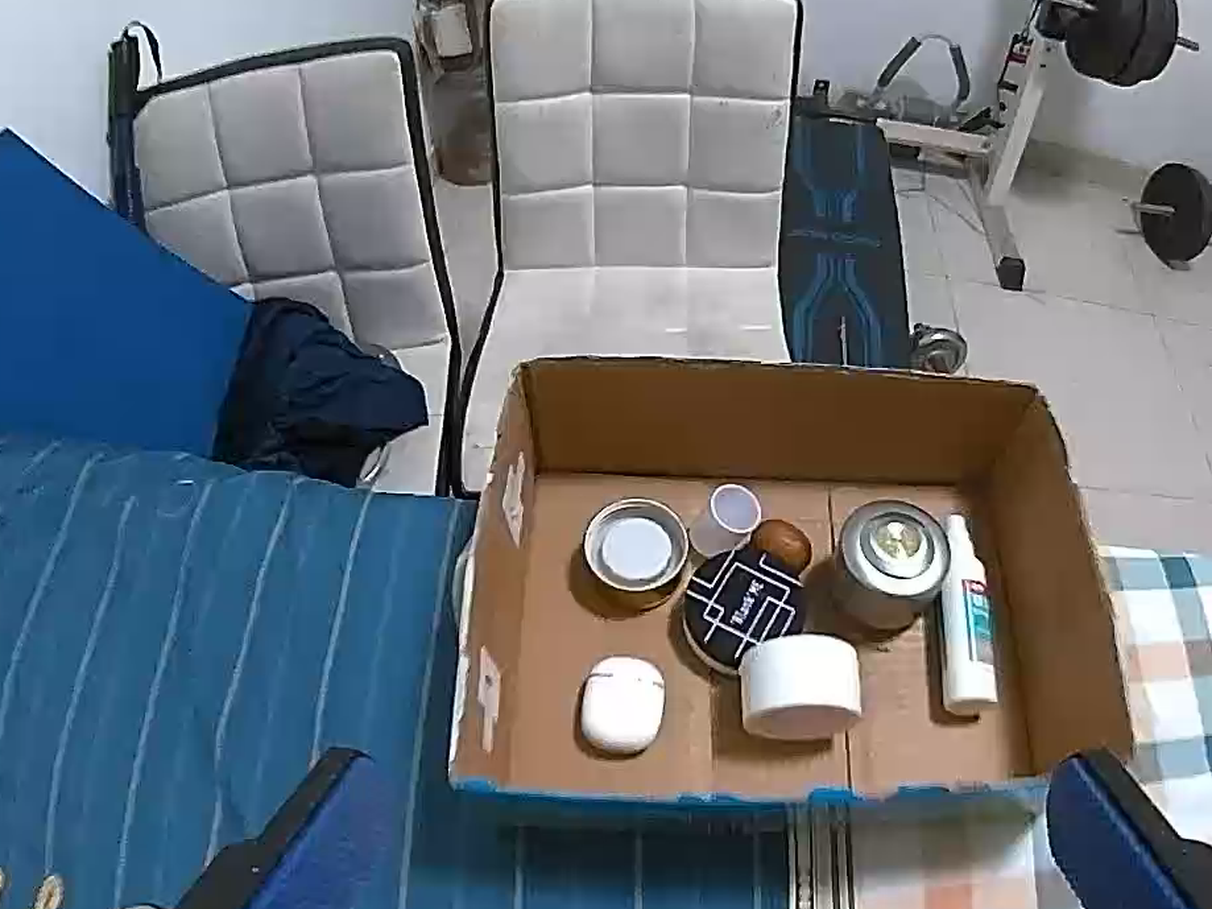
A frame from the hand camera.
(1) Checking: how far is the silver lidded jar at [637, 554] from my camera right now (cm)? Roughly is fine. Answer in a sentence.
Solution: The silver lidded jar at [637, 554] lies at roughly 48 centimeters from the camera.
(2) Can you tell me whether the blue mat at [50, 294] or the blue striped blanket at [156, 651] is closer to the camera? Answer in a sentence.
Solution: In the depth comparison of the blue mat at [50, 294] and the blue striped blanket at [156, 651], the closer one is the blue striped blanket.
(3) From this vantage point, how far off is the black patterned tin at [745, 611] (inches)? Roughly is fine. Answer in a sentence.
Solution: The black patterned tin at [745, 611] has a depth from the camera of 18 inches.
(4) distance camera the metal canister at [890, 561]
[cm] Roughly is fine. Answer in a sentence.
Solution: Looking through the camera, the metal canister at [890, 561] is about 46 centimeters away.
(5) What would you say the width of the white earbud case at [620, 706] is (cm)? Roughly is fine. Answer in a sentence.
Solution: The real-world width of the white earbud case at [620, 706] is close to 5 centimeters.
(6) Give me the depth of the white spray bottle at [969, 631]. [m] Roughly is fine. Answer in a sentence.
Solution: From where the picture was taken, the white spray bottle at [969, 631] is about 0.45 meters away.
